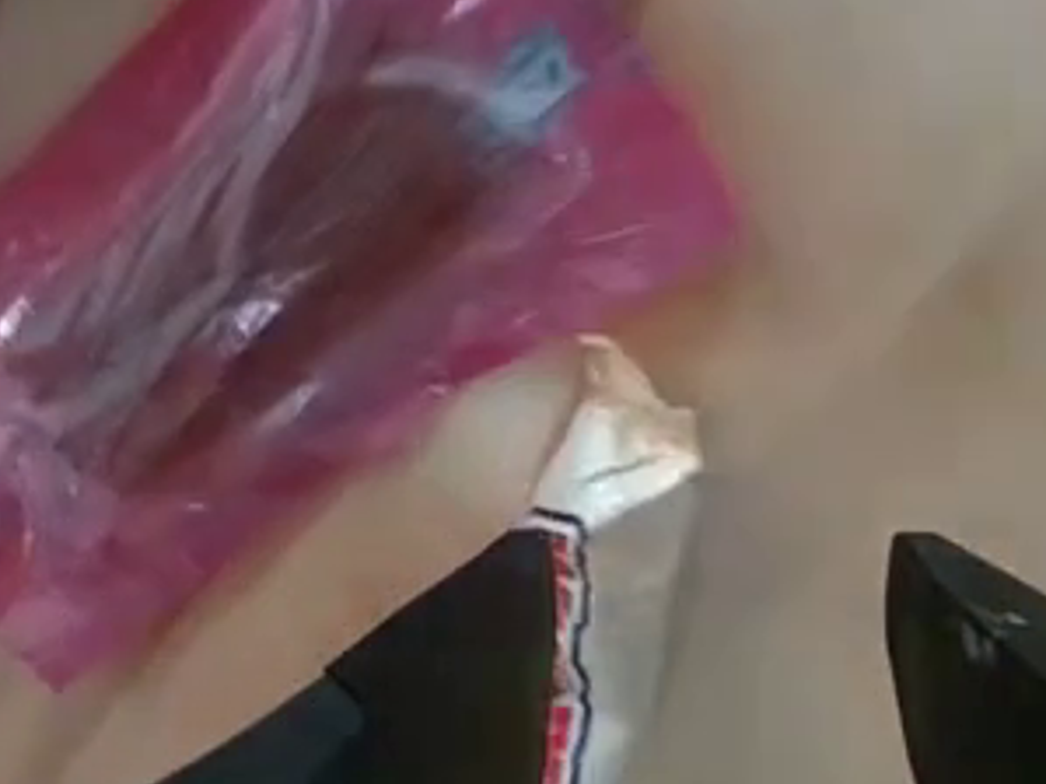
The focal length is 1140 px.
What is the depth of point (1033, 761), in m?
0.077
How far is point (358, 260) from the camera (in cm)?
12.4
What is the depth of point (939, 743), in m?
0.092
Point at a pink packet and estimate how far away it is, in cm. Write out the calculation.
Location: (260, 281)
Opposite edges: (105, 77), (411, 427)
Size in the image = sqrt((411 - 105)^2 + (427 - 77)^2) = 465 px
Real size: about 5.0 cm
Depth = focal length * real size / size in the image = 1140 * 5.0 / 465 = 12.3 cm
